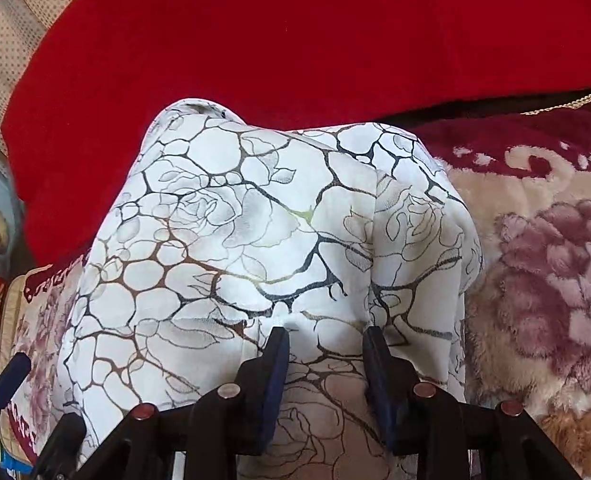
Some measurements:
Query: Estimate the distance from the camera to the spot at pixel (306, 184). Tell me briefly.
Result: It's roughly 14.4 centimeters from the lens.
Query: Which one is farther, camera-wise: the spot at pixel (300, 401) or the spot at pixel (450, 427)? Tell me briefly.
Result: Farther: the spot at pixel (300, 401)
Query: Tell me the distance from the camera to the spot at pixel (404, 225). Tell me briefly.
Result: It's roughly 13.1 centimeters from the lens.
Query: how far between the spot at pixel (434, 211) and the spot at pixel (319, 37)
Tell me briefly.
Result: I'd say 26.8 centimeters.
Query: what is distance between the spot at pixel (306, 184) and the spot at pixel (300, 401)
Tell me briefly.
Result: Best guess: 9.9 centimeters.
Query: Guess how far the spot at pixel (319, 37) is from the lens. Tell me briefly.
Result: Roughly 27.7 centimeters.
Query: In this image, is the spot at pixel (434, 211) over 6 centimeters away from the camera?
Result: yes
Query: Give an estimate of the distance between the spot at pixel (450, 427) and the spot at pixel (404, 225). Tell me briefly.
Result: I'd say 9.5 centimeters.
